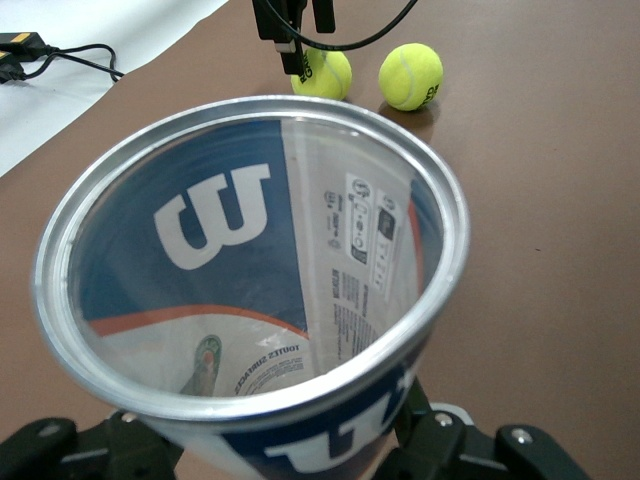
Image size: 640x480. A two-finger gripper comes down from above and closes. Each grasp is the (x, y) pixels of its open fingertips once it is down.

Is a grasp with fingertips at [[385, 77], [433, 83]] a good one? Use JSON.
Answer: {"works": false, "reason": "too_narrow"}

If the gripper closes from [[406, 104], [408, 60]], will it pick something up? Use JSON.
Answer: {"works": true}

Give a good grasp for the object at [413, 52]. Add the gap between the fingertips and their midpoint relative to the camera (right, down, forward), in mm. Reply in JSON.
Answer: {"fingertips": [[370, 75], [450, 84]], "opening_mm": 88, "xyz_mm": [93, -178, 417]}

